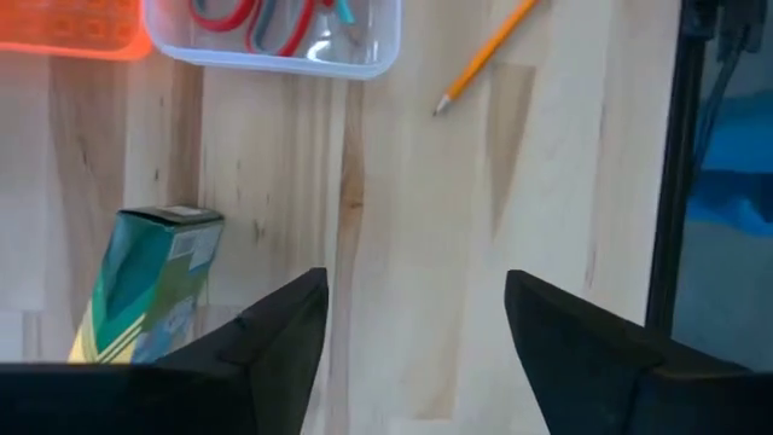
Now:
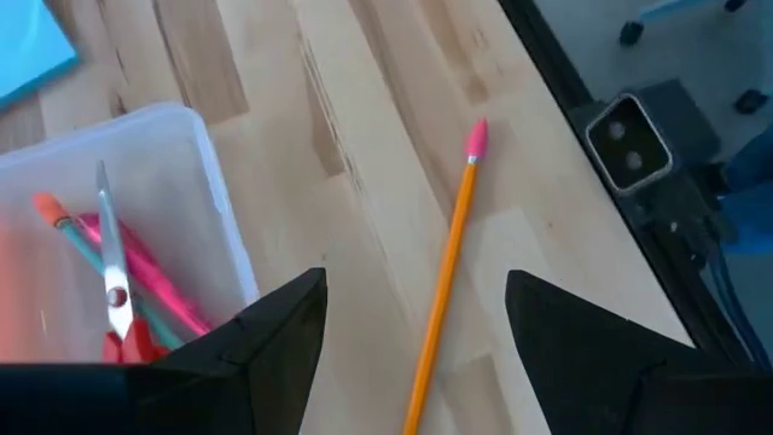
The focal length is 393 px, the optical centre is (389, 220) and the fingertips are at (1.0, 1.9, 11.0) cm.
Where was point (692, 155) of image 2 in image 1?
out of view
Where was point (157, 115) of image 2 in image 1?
out of view
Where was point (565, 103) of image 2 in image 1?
out of view
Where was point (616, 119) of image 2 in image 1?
out of view
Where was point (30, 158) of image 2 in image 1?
out of view
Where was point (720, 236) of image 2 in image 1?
[748, 43]
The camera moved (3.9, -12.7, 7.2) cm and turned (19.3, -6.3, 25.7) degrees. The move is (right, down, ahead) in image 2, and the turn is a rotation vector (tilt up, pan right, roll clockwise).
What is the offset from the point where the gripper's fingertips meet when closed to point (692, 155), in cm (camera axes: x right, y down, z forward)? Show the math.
Match in image 1: out of view, so can't triangulate
Depth ~ 17.9 cm
Right of the camera ~ 14.0 cm
Down from the camera ~ -3.0 cm
From the fingertips = (right, down, depth) - fingertips = (14.0, -3.0, 17.9) - (1.0, 1.9, 11.0) = (13.0, -4.9, 6.9) cm
Is that point where the fingertips would close? no
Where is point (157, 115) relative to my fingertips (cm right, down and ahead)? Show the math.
Match in image 1: out of view, so can't triangulate
Depth ~ 21.4 cm
Right of the camera ~ -12.8 cm
Down from the camera ~ -5.8 cm
From the fingertips = (right, down, depth) - fingertips = (-12.8, -5.8, 21.4) - (1.0, 1.9, 11.0) = (-13.8, -7.7, 10.4) cm
Is that point where the fingertips would close? no
